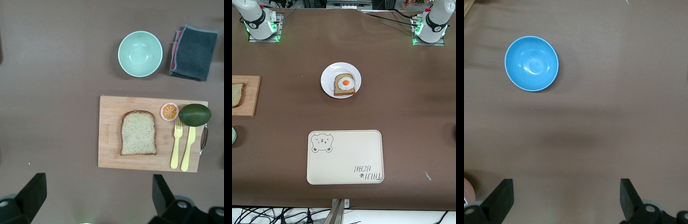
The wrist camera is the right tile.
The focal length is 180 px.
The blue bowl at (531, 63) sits 49.7 cm from the camera.
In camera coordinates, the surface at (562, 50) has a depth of 49.8 cm.
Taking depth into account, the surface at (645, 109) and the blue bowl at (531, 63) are 35.5 cm apart.
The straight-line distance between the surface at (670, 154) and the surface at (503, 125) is 53.2 cm.
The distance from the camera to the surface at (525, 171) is 57.6 cm.
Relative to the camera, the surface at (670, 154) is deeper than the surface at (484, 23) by 8.9 cm.
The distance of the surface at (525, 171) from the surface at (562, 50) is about 38.8 cm.
